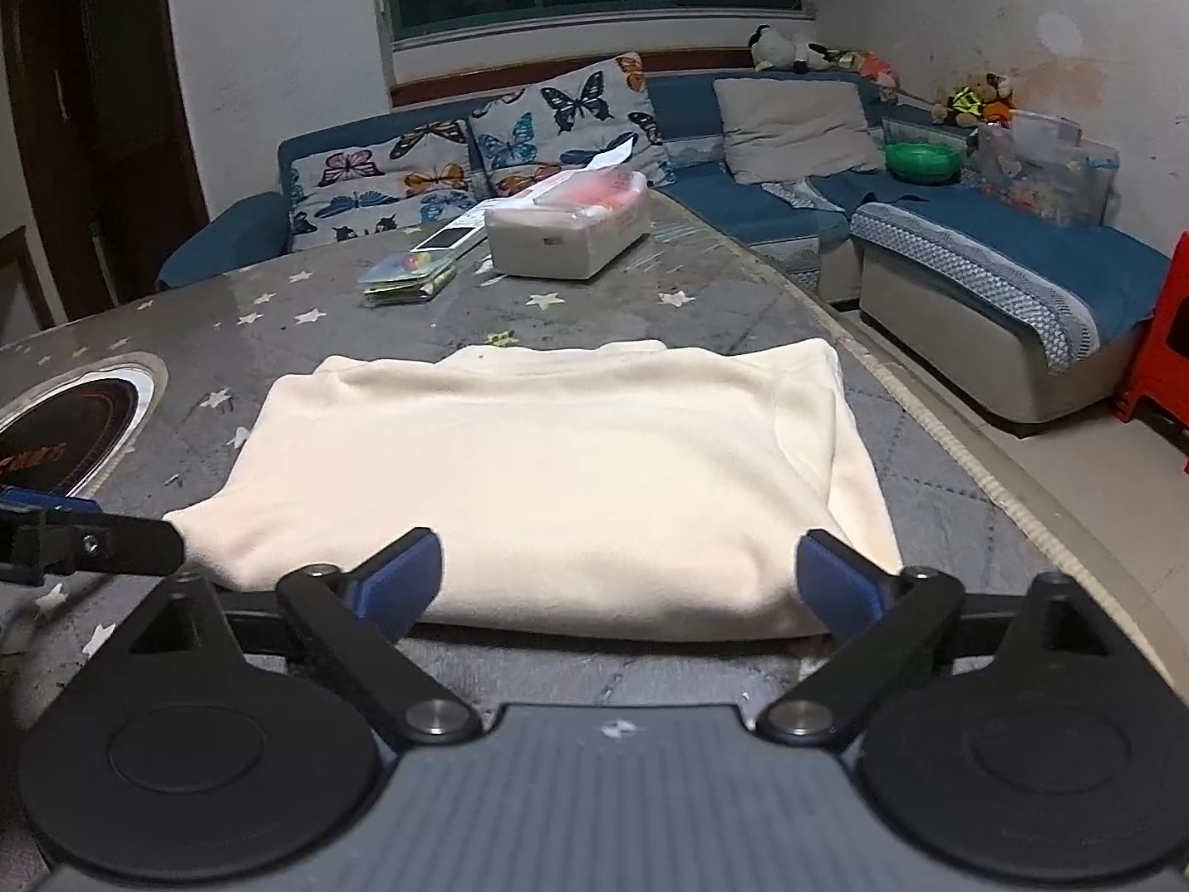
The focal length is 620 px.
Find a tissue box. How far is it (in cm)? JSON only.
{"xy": [578, 225], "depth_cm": 42.1}
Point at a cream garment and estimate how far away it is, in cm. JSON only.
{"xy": [643, 488], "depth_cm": 21.1}
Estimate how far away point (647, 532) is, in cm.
19.1
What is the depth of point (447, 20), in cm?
237.3
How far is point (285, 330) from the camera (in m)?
0.428
